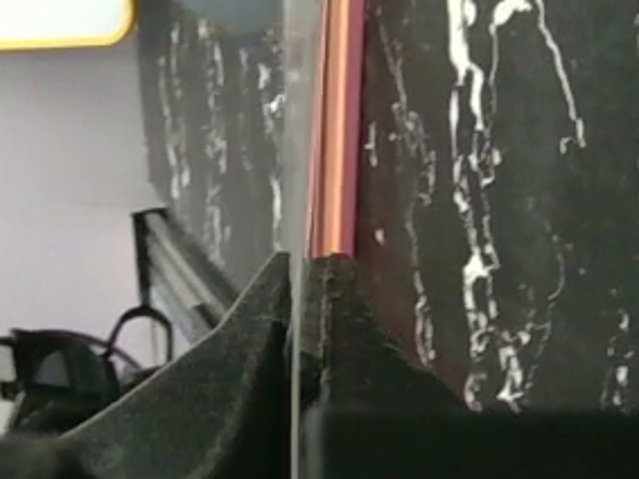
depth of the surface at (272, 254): 51.7 cm
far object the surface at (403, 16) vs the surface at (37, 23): The surface at (37, 23)
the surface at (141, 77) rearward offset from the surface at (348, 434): 79.2 cm
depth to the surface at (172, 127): 71.4 cm
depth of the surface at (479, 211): 29.3 cm
